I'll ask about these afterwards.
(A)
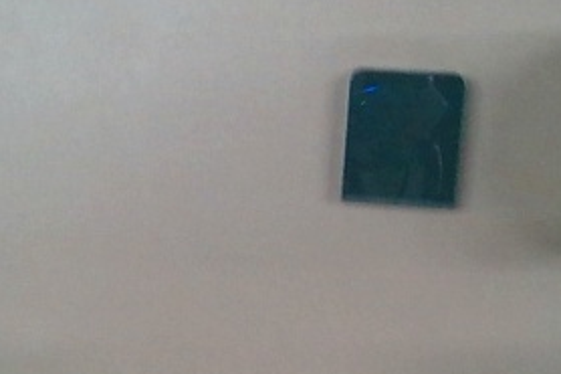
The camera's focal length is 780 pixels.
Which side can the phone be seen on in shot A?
right

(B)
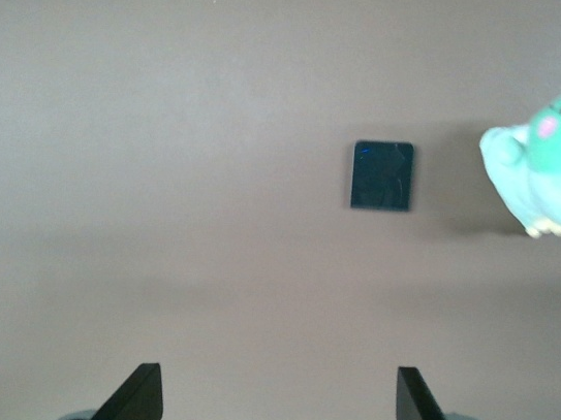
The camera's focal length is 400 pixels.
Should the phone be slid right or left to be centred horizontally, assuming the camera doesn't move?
left

